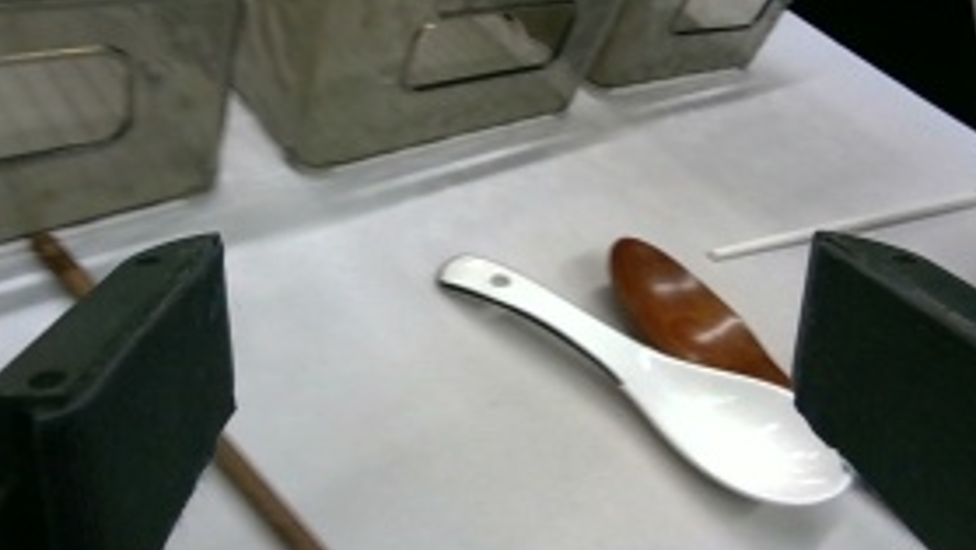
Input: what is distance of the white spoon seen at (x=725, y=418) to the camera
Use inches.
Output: 9.1
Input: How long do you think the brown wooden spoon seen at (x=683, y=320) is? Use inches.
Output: 2.3
